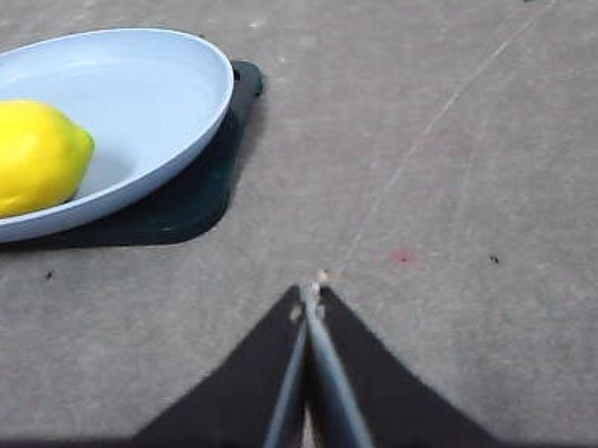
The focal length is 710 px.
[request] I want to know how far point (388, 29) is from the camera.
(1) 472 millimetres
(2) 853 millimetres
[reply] (1) 472 millimetres
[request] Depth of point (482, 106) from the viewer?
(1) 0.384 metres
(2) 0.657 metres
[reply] (1) 0.384 metres
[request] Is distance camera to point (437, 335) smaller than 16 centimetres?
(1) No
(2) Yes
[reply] (1) No
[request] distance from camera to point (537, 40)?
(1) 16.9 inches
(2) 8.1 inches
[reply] (1) 16.9 inches
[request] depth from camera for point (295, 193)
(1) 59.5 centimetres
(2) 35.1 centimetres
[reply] (2) 35.1 centimetres
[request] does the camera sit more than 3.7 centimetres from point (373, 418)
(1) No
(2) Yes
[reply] (2) Yes
